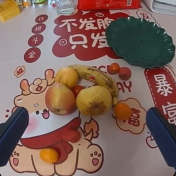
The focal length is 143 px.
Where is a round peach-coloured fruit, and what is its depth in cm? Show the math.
Location: (67, 76)
Endpoints: (57, 71), (78, 82)
Apparent size = √((78 − 57)² + (82 − 71)²) = 24 px
Physical size ≈ 5.3 cm
Depth = focal length × physical size / apparent size = 143 × 5.3 / 24 = 31.6 cm
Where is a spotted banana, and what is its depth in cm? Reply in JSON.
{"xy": [98, 78], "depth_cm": 33.3}
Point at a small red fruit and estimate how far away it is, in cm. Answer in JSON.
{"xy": [71, 136], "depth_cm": 25.3}
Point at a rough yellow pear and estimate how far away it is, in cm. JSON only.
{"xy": [93, 101], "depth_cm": 26.2}
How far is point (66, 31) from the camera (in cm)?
48.3
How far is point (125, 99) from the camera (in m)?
0.33
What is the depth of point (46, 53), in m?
0.42
